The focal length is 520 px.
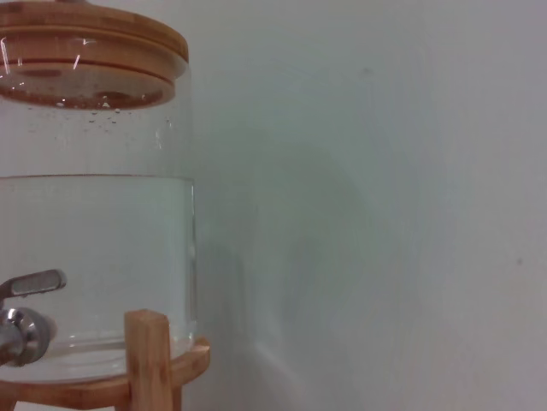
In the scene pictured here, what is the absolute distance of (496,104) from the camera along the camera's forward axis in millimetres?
368

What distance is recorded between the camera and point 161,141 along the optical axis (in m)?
0.349

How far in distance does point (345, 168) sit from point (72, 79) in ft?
0.709

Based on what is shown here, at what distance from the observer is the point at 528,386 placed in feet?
1.191

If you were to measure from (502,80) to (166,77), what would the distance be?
0.767ft

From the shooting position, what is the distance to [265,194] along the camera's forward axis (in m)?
0.466

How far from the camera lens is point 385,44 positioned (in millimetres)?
407

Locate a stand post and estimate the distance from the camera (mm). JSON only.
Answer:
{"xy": [147, 360], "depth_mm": 295}

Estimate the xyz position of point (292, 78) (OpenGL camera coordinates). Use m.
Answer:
(0.011, 0.112, -0.449)

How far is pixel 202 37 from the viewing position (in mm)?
499

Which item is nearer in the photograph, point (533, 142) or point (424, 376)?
point (533, 142)

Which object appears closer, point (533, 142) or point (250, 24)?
point (533, 142)

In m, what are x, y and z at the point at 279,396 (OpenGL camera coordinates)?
(0.000, -0.169, -0.466)

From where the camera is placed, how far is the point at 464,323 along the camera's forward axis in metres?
0.383

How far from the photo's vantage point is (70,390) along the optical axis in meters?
0.305

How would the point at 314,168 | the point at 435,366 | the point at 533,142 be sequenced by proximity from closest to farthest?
the point at 533,142, the point at 435,366, the point at 314,168

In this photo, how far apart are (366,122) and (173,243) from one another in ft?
0.599

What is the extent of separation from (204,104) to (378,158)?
183mm

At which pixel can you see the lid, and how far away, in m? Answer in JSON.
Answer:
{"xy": [86, 51], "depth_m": 0.312}
